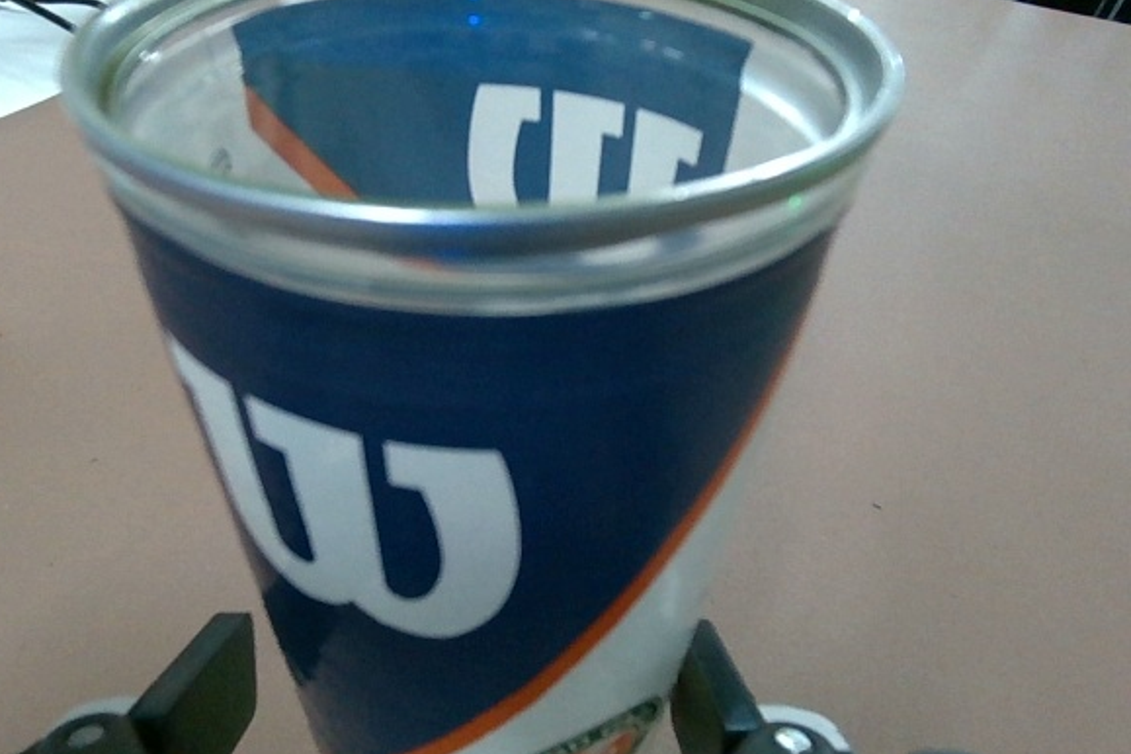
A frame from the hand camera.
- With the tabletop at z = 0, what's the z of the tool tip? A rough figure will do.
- 8 cm
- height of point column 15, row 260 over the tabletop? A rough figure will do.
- 0 cm
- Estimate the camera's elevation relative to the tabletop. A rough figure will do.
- 23 cm
